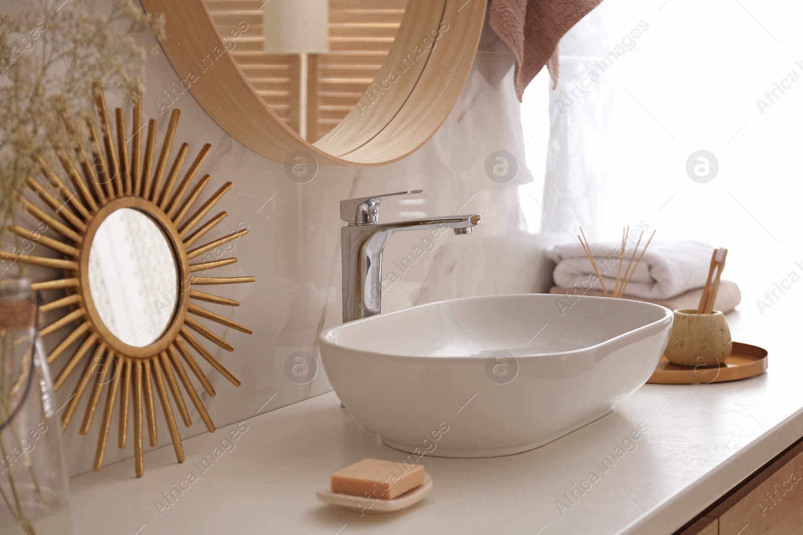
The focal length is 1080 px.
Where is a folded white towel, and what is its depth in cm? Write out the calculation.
Location: (650, 274)
Opposite edges: (555, 267), (707, 267)
Apparent span = 707 - 555 = 152 px
True span ≈ 27.6 cm
Distance = focal length × true span / apparent span = 1080 × 27.6 / 152 = 196.1 cm
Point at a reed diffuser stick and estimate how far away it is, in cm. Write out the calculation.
Location: (592, 260)
Opposite edges: (580, 227), (607, 297)
Apparent span = √((607 - 580)² + (297 - 227)²) = 75 px
True span ≈ 13.6 cm
Distance = focal length × true span / apparent span = 1080 × 13.6 / 75 = 195.8 cm
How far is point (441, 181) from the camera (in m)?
1.744
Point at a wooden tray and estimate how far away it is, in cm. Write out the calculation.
Location: (719, 374)
Opposite edges: (647, 379), (766, 358)
Apparent span = √((766 - 647)² + (379 - 358)²) = 121 px
True span ≈ 17.5 cm
Distance = focal length × true span / apparent span = 1080 × 17.5 / 121 = 156.2 cm
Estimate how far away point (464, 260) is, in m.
1.825
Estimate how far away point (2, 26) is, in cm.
113.6
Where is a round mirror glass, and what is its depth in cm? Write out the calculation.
Location: (132, 277)
Opposite edges: (124, 208), (142, 346)
Apparent span = √((142 - 124)² + (346 - 208)²) = 139 px
True span ≈ 16.2 cm
Distance = focal length × true span / apparent span = 1080 × 16.2 / 139 = 125.9 cm
